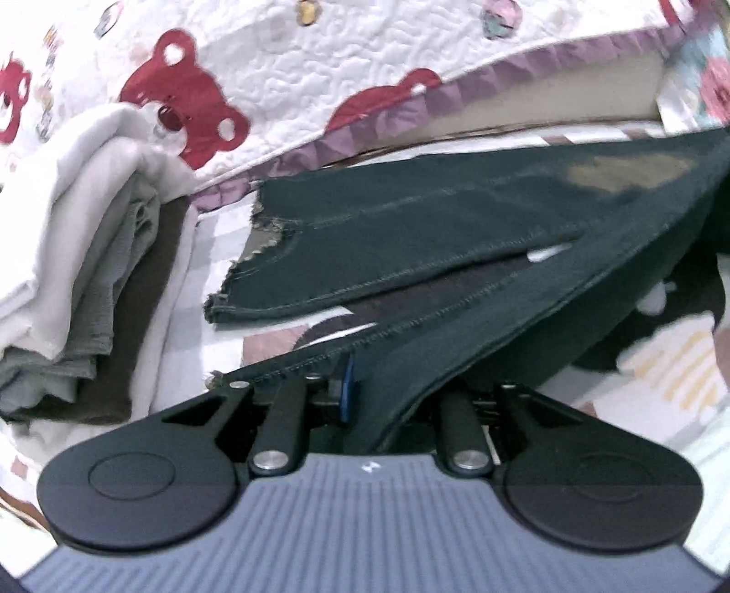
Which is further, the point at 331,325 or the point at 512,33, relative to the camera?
the point at 512,33

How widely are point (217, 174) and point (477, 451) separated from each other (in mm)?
567

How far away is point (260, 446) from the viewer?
66mm

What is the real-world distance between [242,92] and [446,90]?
1.003 feet

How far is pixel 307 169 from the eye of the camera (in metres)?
0.52

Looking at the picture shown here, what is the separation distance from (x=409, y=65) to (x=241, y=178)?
0.32m

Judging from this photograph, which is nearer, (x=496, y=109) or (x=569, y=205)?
(x=569, y=205)

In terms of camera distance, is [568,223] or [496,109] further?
[496,109]

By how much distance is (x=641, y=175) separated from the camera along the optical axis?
324mm

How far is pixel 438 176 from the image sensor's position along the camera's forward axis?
0.41 m

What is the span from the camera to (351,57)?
1.353ft

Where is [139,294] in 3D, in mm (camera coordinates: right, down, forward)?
(-234, 7, 301)

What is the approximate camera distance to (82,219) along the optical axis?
7.56 inches

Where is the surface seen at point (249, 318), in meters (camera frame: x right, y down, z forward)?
(-0.116, 0.030, 0.328)

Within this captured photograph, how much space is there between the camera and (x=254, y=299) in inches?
13.10

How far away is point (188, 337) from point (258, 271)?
10.8 centimetres

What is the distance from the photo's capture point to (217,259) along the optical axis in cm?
42.3
